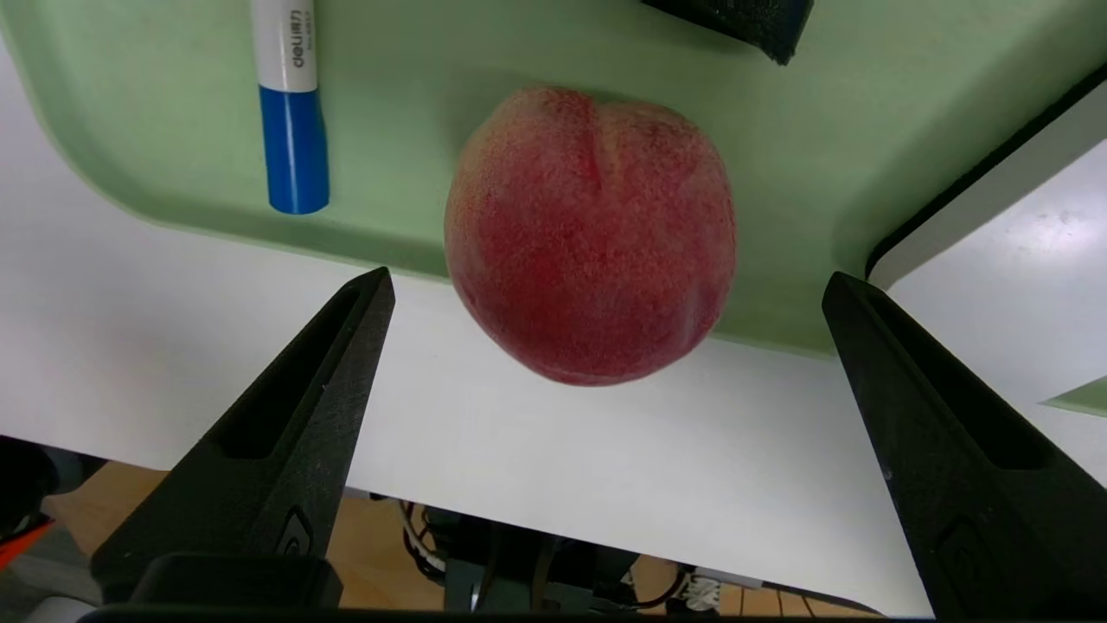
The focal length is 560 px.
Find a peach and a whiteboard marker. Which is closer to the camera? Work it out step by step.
Peach: pixel (590, 210), depth ≈ 10.4 cm
Whiteboard marker: pixel (286, 40), depth ≈ 14.6 cm
Compare the depths: 10.4 < 14.6
Answer: peach
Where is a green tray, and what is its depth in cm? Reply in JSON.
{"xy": [847, 131], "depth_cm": 14.9}
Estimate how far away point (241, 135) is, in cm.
17.9
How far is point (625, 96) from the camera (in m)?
0.154
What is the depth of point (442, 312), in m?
0.208
